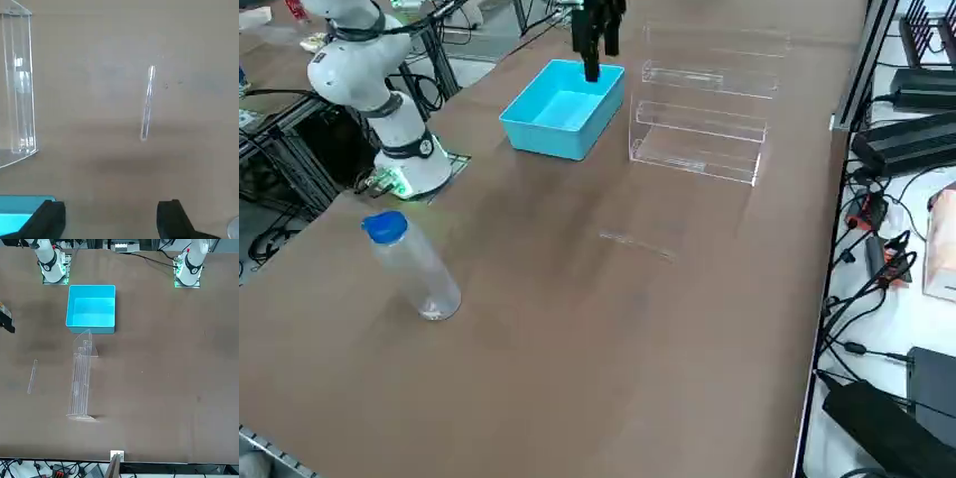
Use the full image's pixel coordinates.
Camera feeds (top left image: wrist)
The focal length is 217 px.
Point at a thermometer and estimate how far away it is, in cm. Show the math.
Position in the image: (147, 103)
Endpoints: (143, 141), (153, 65)
Span in the image = sqrt((153 - 143)^2 + (141 - 65)^2) = 77 px
True span: about 17.7 cm
Distance from the camera = focal length * true span / span in the image = 217 * 17.7 / 77 = 49.9 cm
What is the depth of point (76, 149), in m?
0.529
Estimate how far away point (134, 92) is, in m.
0.502
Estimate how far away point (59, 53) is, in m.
0.483
